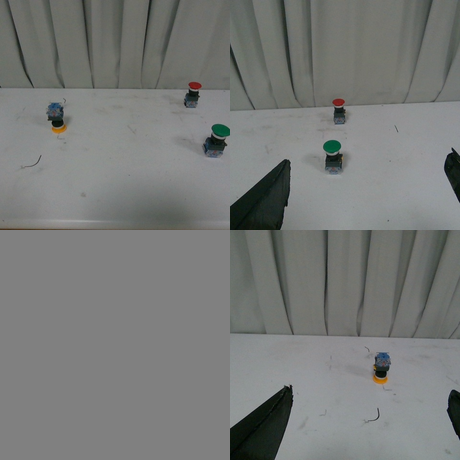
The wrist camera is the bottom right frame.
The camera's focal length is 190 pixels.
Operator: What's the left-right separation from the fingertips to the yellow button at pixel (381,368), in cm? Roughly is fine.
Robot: right by 7 cm
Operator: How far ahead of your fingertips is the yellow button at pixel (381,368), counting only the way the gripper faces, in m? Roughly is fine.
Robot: 0.30 m
